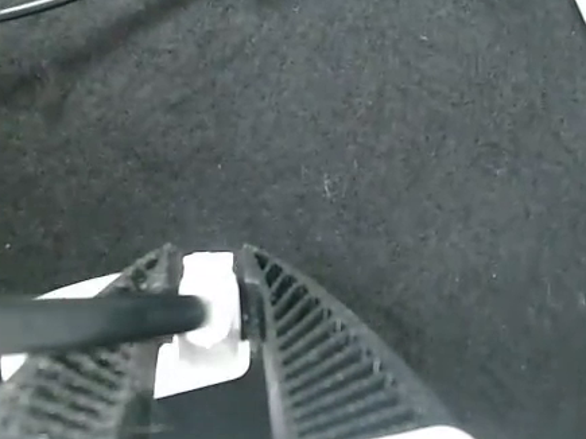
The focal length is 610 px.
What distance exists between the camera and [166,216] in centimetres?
15.9

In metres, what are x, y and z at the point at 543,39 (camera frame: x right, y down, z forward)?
(0.073, -0.053, 0.182)

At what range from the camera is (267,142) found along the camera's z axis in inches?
6.52

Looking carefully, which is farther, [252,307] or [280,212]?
[280,212]

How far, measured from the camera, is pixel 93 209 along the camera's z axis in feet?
0.513

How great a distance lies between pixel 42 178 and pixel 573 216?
14.5cm

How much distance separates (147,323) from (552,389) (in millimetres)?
121

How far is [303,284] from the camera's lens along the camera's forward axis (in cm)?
11.7

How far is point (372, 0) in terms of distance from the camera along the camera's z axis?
0.576 feet

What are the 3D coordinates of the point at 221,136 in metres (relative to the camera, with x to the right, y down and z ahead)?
(-0.019, -0.022, 0.164)

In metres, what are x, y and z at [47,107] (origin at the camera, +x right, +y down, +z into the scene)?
(-0.065, -0.030, 0.158)

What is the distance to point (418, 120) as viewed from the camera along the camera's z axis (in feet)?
0.568

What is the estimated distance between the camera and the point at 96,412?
85 mm

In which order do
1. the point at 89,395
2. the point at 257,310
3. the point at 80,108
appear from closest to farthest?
1. the point at 89,395
2. the point at 257,310
3. the point at 80,108

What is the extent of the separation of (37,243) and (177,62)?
2.39 inches

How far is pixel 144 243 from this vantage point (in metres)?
0.157

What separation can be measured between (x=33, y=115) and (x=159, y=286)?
7.2 cm

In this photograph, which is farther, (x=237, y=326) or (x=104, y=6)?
(x=104, y=6)

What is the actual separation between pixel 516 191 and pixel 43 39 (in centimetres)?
13.6

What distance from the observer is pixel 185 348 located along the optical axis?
0.123 metres

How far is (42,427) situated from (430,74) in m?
0.137

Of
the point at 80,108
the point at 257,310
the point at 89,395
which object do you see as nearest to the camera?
the point at 89,395
